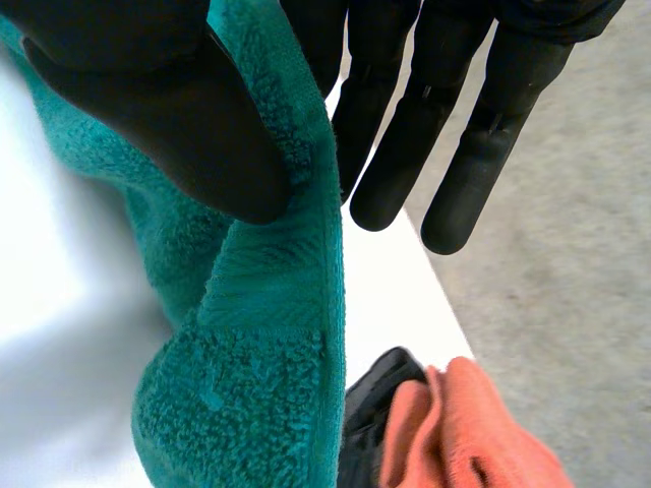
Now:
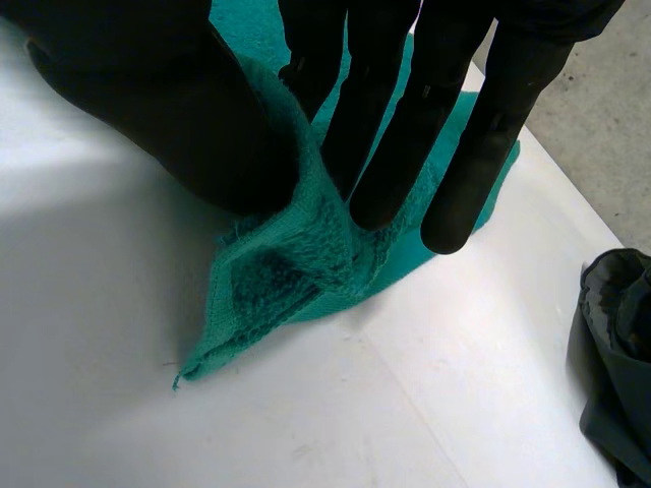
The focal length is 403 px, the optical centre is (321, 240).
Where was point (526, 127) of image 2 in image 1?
[410, 224]
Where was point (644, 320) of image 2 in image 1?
[385, 400]
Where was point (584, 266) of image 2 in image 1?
[389, 351]
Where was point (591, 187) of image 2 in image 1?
[447, 281]
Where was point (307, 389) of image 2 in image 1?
[115, 420]
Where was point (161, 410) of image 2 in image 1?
[37, 423]
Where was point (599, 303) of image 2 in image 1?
[371, 382]
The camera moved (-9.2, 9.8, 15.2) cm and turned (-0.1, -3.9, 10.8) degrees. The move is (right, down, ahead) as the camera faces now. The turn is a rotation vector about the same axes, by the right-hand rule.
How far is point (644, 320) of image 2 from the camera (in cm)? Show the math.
Match in image 1: (385, 400)
Lens distortion: small
Without the rotation = (385, 400) rotated by (0.1, 3.9, -10.8) degrees = (443, 384)
Parallax in x = 443 - 644 = -201 px
Pixels from centre = 443 - 321 = 122 px
Depth = (focal length · move right - pixels from centre · move ahead) / parallax = (403 · (-9.2) - 122 · 15.2) / (-201) = (-3707.6 - 1854.4) / (-201) = -5562 / (-201) = 27.7 cm
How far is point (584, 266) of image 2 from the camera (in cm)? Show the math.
Match in image 1: (389, 351)
Lens distortion: small
Without the rotation = (389, 351) rotated by (0.1, 3.9, -10.8) degrees = (437, 334)
Parallax in x = 437 - 584 = -147 px
Pixels from centre = 437 - 321 = 116 px
Depth = (focal length · move right - pixels from centre · move ahead) / parallax = (403 · (-9.2) - 116 · 15.2) / (-147) = (-3707.6 - 1763.2) / (-147) = -5470.8 / (-147) = 37.2 cm
